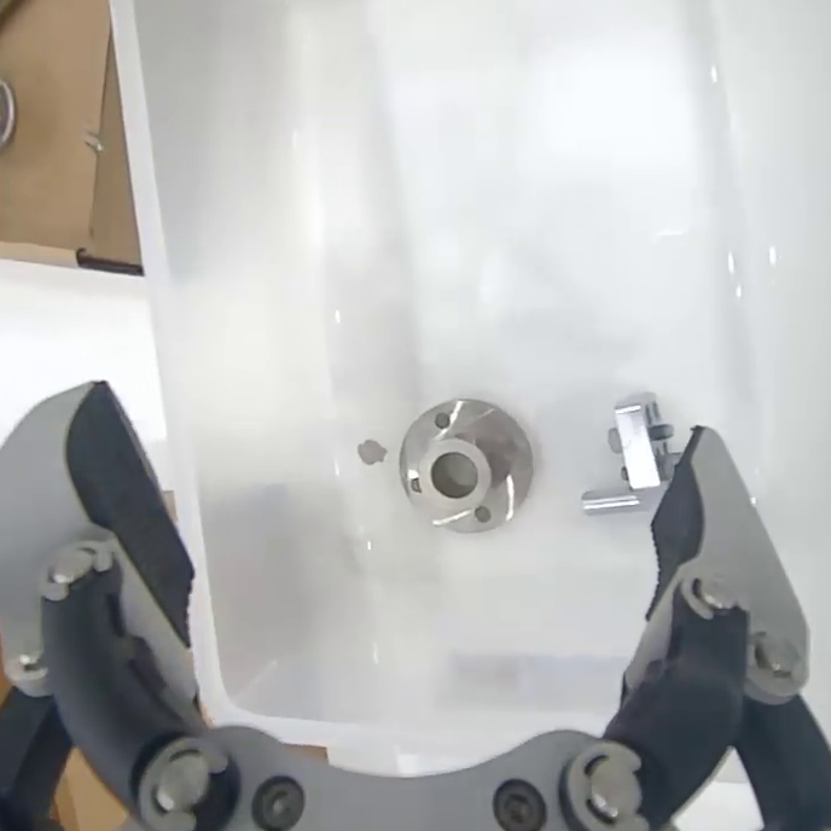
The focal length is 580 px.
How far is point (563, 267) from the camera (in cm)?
22.3
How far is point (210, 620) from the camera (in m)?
0.19
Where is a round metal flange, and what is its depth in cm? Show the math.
Location: (463, 460)
Edges: (399, 465), (533, 465)
Size in pixels = 533 - 399 = 134 px
Actual size ≈ 5.4 cm
Depth = focal length * actual size / size in pixels = 580 * 5.4 / 134 = 23.4 cm
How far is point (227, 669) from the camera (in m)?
0.18
